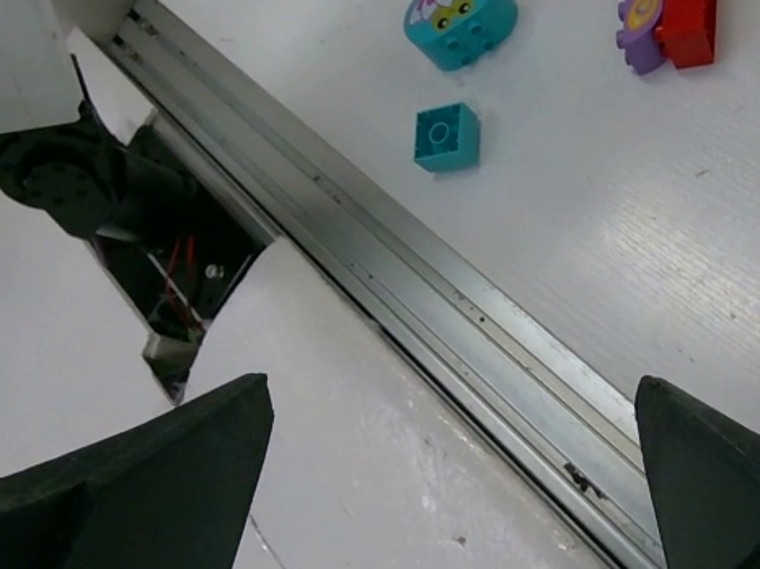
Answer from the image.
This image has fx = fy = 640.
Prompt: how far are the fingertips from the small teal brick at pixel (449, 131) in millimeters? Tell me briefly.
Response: Looks like 248 millimeters.

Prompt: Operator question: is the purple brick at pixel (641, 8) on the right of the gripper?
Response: yes

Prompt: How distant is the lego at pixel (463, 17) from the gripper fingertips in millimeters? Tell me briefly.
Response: roughly 284 millimeters

